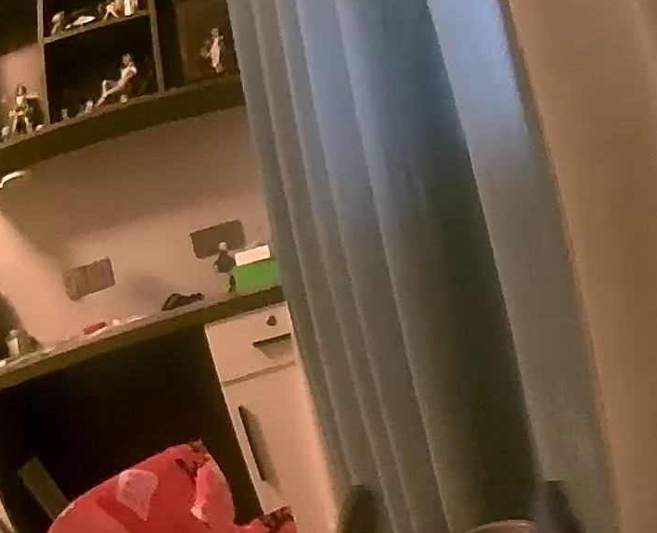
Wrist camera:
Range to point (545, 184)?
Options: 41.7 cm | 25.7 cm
41.7 cm
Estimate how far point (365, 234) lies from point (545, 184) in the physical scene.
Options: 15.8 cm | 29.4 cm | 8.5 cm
29.4 cm
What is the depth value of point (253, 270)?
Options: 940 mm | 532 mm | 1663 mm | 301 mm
1663 mm
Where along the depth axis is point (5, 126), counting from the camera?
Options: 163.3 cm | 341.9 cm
163.3 cm
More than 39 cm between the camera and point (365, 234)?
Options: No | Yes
Yes
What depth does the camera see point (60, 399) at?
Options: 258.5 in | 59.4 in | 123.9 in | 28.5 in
59.4 in
